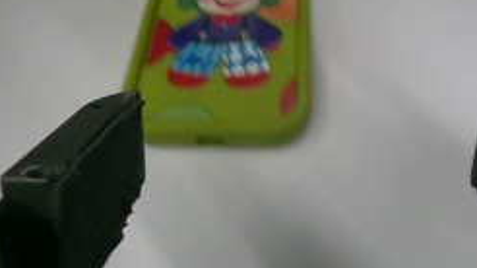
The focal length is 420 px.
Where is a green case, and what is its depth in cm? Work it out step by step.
Pixel: (220, 65)
Edges: (144, 17), (309, 17)
Size in pixels = 309 − 144 = 165 px
Actual size ≈ 7.4 cm
Distance = focal length × actual size / size in pixels = 420 × 7.4 / 165 = 18.8 cm
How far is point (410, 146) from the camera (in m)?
0.158
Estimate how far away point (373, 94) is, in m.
0.173
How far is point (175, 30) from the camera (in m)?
0.186
